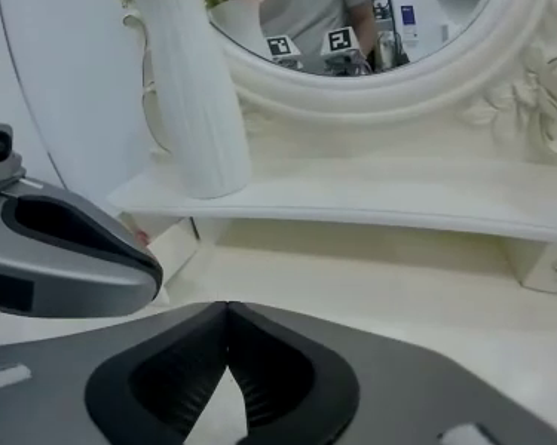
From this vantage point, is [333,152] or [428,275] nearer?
[428,275]

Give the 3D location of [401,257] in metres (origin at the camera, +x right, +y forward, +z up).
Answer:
(0.144, 0.259, -0.043)

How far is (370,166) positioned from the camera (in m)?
0.250

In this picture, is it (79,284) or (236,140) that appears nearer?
(79,284)

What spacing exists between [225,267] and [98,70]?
0.499 metres

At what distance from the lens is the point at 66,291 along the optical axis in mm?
64

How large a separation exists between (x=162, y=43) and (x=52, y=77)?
1.936ft

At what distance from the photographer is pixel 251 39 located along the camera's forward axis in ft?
0.863

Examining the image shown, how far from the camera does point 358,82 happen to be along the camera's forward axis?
213mm

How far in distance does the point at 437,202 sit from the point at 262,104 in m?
0.210

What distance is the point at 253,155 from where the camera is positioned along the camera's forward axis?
0.302 metres

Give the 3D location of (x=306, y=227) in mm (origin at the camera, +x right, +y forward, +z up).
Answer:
(40, 324, -8)

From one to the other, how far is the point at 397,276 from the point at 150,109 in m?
0.421

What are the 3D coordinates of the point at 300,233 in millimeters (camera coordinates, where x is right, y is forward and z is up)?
(31, 318, -16)

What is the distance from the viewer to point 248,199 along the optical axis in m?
0.230

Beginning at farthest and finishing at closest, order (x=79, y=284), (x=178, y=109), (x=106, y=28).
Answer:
(x=106, y=28) > (x=178, y=109) > (x=79, y=284)

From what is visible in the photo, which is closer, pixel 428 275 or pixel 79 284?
pixel 79 284

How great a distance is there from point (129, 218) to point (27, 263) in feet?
1.007

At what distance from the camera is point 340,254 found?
277mm

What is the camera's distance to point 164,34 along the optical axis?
5.75 inches

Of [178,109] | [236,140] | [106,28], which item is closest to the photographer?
[178,109]

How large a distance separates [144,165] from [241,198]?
0.366 m

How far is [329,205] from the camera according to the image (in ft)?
0.665
